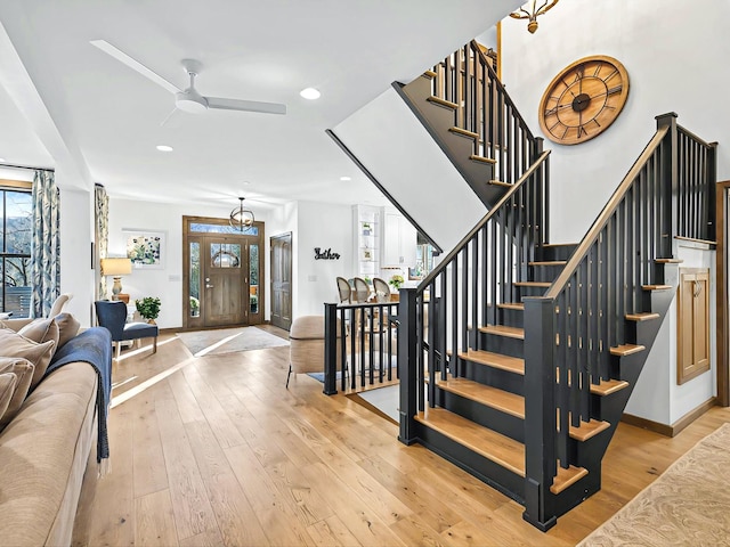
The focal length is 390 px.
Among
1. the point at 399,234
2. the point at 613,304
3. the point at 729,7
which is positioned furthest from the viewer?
the point at 399,234

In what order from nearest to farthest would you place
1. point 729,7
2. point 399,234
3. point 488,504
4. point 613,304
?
point 488,504 → point 613,304 → point 729,7 → point 399,234

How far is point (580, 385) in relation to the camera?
2215mm

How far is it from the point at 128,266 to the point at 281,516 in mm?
5867

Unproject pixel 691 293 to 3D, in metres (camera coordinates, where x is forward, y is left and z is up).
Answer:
(3.21, -2.71, -0.17)

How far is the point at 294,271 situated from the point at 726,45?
6.50 meters

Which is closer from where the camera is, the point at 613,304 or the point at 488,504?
the point at 488,504

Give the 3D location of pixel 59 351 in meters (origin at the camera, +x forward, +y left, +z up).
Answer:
(2.16, 1.70, -0.44)

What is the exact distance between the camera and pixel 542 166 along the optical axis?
355cm

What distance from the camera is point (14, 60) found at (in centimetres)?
243

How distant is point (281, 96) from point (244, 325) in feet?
21.3

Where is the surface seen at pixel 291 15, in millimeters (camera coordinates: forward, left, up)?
(2117, 402, 1413)

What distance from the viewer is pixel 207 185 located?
20.7ft

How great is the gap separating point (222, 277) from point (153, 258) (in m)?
1.40

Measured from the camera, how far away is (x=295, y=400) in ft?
12.1

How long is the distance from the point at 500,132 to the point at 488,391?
2.43 meters

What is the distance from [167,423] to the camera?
10.3ft

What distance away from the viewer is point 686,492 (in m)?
2.16

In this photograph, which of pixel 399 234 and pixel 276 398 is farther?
pixel 399 234

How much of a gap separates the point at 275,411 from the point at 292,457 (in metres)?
0.87

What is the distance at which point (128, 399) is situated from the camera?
3.71m

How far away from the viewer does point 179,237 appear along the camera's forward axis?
7996mm

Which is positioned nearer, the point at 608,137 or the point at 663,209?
the point at 663,209
